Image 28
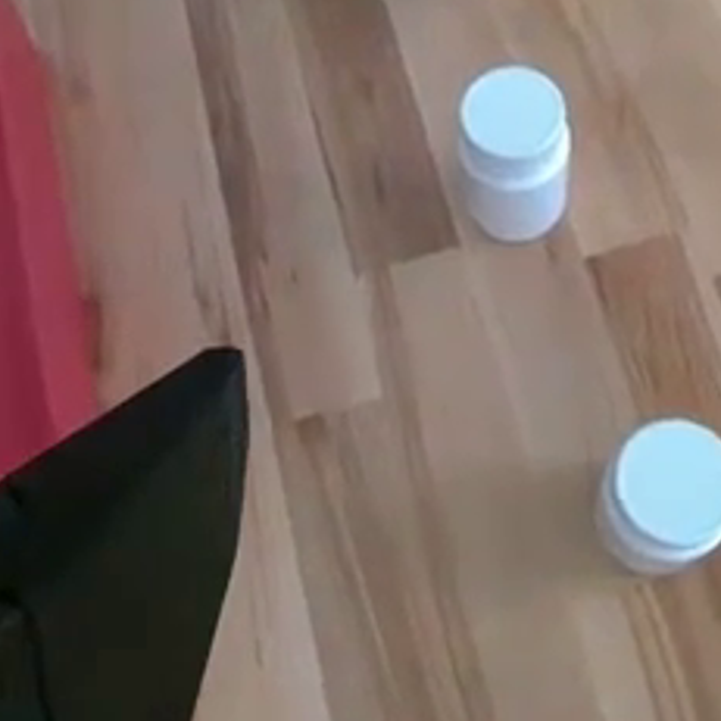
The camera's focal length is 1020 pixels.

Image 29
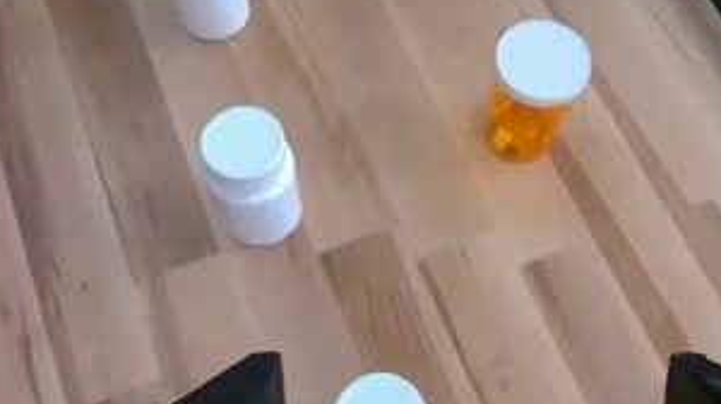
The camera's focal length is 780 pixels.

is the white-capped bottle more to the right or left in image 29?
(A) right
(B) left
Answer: (B)
